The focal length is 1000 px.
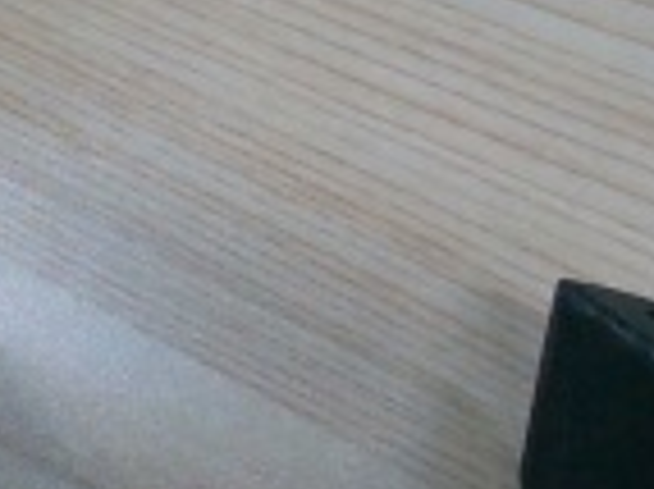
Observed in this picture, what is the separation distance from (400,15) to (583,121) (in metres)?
0.028

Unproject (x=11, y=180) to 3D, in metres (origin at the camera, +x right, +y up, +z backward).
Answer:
(-0.039, 0.008, -0.119)

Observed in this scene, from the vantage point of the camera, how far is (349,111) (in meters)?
0.134

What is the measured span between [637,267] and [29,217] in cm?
7.2

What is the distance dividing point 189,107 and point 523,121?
0.141ft

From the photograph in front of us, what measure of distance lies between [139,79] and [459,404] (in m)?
0.058

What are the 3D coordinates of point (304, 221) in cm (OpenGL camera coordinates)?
(-0.3, 0.3, -12.3)

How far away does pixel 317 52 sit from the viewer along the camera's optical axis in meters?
0.138

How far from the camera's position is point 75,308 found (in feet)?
0.365

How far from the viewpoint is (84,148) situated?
12.3cm

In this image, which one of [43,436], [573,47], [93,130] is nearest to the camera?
[43,436]

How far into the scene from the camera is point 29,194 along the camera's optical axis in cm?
11.8

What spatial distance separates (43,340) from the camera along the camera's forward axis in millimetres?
108

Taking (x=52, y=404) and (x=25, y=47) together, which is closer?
(x=52, y=404)

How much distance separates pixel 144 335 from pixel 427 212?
3.9cm

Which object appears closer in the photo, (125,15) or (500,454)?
(500,454)

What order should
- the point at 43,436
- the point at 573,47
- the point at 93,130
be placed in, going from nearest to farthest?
the point at 43,436
the point at 93,130
the point at 573,47

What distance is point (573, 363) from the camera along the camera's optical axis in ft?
0.295

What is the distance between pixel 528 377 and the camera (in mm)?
117

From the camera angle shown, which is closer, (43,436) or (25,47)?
(43,436)

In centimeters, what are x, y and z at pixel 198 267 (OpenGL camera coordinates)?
(-1.5, -0.3, -11.7)

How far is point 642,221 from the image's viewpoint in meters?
0.132
